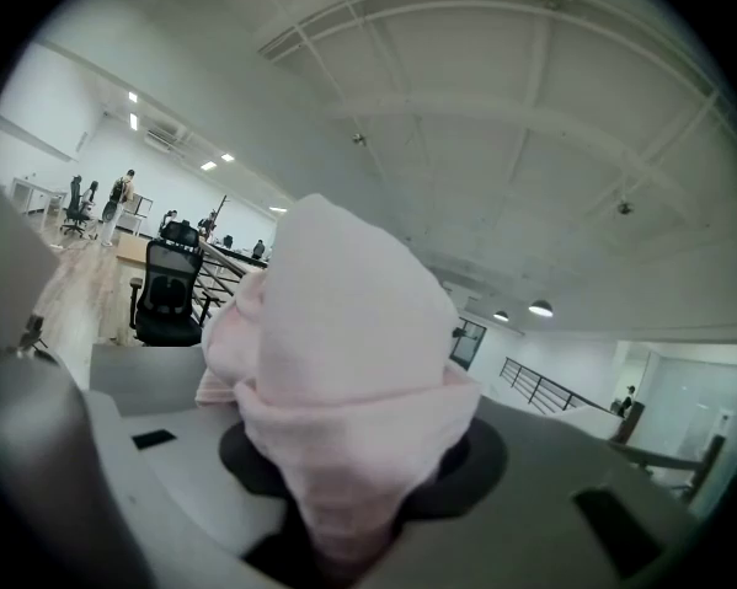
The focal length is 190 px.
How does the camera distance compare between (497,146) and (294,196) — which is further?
(294,196)

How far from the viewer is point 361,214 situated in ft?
12.264

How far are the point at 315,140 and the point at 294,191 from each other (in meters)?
0.836

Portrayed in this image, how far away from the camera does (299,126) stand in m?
1.938

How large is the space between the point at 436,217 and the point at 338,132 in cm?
251.6

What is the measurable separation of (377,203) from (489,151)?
93.51 inches

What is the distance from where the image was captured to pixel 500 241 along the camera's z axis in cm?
346.2

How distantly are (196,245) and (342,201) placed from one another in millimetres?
2613

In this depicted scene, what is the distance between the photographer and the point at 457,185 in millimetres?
2719

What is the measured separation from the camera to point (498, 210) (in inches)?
110.46

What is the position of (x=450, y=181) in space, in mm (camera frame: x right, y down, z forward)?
(1404, -1914, 2700)

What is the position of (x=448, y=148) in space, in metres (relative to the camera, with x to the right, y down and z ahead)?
(1.167, -2.116, 2.144)

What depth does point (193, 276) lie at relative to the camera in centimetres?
128.9

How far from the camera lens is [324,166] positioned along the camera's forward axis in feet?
8.452

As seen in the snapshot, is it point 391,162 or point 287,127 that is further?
point 391,162

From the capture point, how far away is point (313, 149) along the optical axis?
7.496 feet

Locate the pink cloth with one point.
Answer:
[340,367]

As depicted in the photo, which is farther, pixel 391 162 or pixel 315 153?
pixel 391 162
